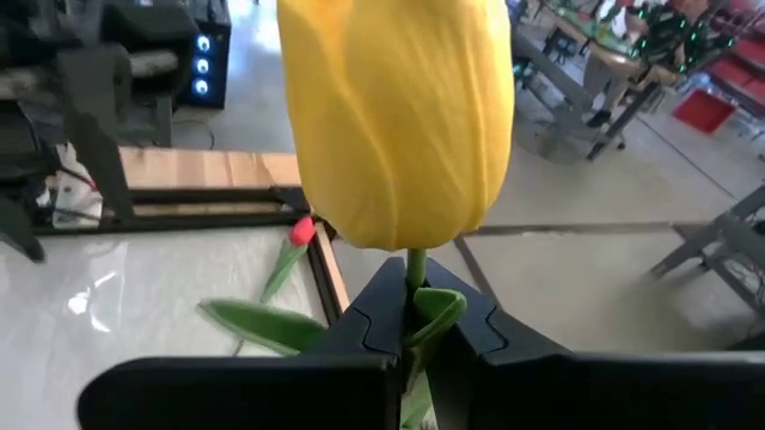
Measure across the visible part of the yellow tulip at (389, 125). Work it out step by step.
Physical size ≈ 4.6 cm
Edge pixels: (292, 125), (512, 125)
Size in pixels = 512 - 292 = 220 px
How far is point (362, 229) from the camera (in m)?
0.08
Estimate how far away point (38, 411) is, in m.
0.38
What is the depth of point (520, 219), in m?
2.47
